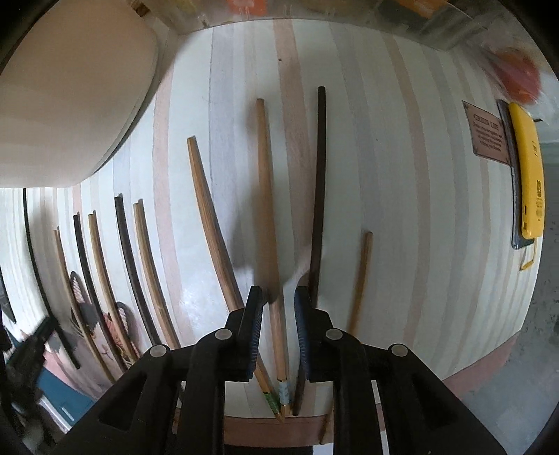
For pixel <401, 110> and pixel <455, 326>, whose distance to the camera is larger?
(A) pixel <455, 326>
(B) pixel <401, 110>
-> (A)
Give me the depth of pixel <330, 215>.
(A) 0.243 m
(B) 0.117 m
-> (B)
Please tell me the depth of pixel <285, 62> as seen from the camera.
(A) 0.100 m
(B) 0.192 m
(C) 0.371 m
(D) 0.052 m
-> (A)
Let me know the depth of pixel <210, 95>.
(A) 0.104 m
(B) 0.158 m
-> (A)
